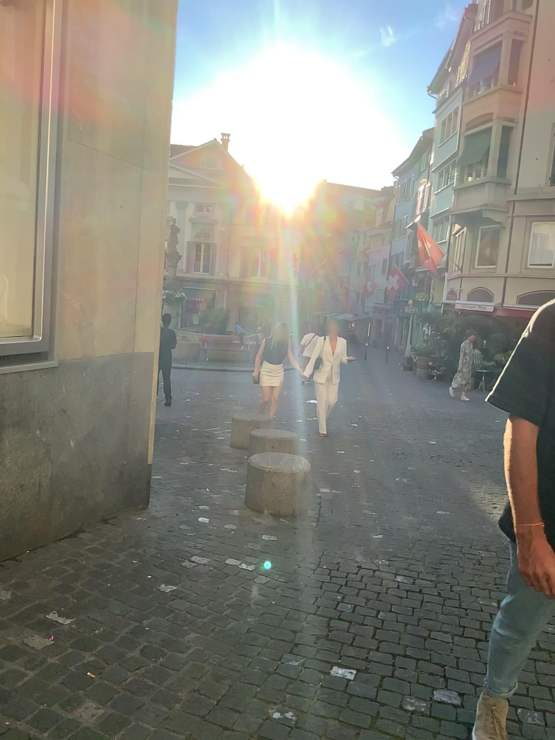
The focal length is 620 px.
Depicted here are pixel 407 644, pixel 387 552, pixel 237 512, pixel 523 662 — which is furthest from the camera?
pixel 237 512

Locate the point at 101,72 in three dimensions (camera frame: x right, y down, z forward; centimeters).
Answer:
(-99, -164, 349)

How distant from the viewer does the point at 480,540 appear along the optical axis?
13.9ft

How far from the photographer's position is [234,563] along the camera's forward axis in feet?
11.4

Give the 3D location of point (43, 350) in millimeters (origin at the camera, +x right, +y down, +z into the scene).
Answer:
(-1262, -66, 3334)

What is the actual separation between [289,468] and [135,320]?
5.14ft

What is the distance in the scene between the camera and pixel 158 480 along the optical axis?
484 cm

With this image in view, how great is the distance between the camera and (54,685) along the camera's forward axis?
217 centimetres

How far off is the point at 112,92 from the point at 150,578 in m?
2.72

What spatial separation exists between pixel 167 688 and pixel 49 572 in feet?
3.54

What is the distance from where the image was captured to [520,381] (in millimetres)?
1698

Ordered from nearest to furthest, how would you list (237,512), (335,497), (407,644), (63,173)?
1. (407,644)
2. (63,173)
3. (237,512)
4. (335,497)

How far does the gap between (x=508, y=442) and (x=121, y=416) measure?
9.56 ft

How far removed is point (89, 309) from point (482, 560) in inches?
113

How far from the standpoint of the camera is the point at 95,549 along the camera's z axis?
11.1 ft

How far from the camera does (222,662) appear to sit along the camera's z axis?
2.46 m

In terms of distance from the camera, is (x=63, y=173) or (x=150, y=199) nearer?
(x=63, y=173)

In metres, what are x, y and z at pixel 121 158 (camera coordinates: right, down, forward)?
(-0.94, -1.23, 3.72)

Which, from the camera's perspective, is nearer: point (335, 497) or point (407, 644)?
point (407, 644)

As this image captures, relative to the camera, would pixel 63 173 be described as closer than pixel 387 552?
Yes

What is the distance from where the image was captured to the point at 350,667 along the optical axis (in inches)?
99.3

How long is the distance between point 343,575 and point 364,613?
455 millimetres

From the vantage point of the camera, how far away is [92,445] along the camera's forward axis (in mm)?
3801
